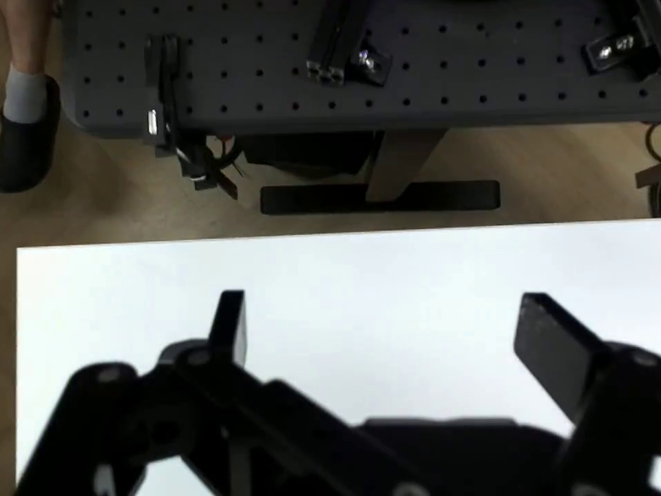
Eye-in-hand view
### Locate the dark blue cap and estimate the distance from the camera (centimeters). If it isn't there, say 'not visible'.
not visible

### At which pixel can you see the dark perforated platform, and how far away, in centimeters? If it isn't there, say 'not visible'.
259,83, 41.9 centimetres

